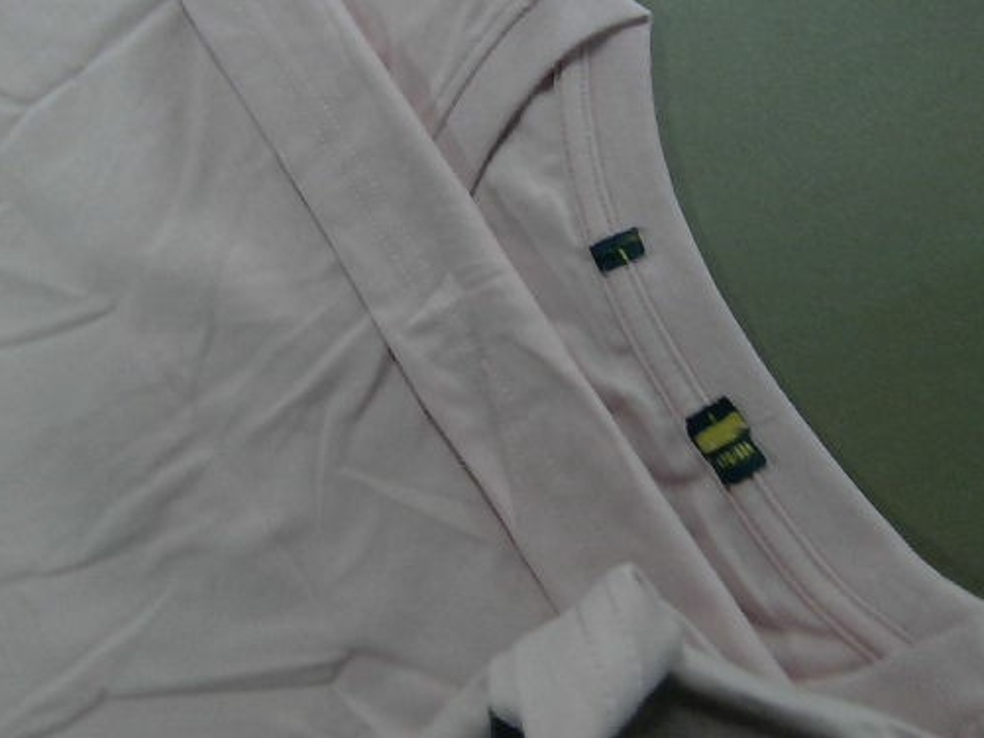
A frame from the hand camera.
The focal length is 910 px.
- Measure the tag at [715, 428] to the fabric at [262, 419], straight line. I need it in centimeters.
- 11.8 cm.
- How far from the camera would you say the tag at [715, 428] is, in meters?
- 0.210 m.
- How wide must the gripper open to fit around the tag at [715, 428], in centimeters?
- 1.2 cm.
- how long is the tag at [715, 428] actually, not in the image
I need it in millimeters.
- 18 mm.
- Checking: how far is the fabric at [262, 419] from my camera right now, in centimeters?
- 24.5 cm.
